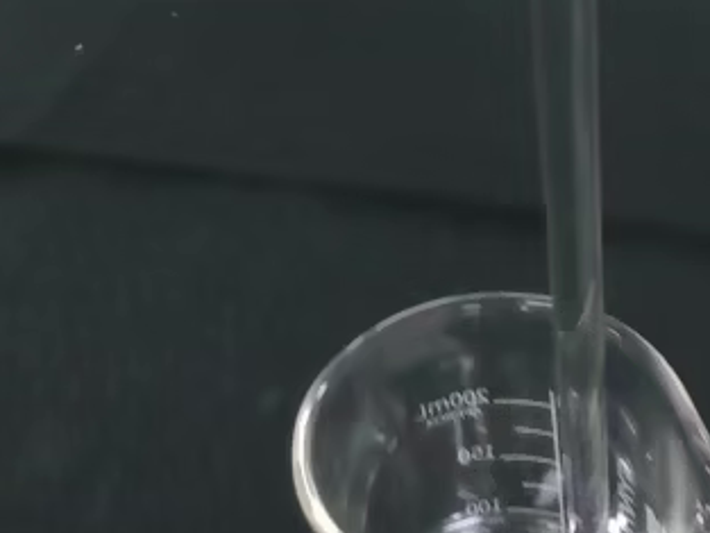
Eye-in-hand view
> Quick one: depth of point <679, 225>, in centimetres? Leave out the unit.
40.6
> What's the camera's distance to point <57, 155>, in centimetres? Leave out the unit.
47.3
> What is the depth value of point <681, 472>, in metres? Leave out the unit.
0.238
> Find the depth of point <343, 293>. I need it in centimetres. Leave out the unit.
40.4
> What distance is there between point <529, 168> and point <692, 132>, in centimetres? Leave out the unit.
5.3
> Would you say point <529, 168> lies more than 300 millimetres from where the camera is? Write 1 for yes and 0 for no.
1
